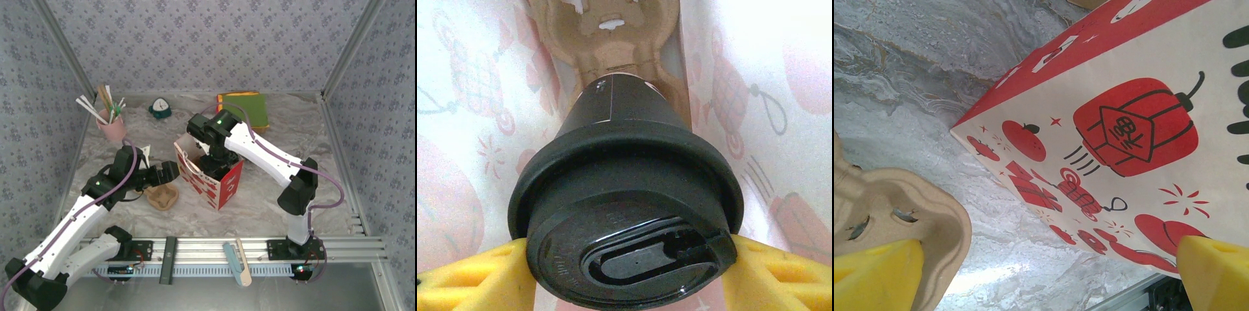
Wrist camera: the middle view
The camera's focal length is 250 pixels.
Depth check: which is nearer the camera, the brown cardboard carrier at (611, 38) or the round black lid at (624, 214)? The round black lid.
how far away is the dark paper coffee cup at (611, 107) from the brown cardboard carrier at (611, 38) 11.8 cm.
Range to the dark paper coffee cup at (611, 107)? 10.5 cm.
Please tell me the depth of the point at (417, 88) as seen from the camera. 8.8 cm.
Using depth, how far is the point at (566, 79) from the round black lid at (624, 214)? 19.1 cm.
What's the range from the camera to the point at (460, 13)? 11.4 cm.
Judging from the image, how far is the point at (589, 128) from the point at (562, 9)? 16.1 cm.
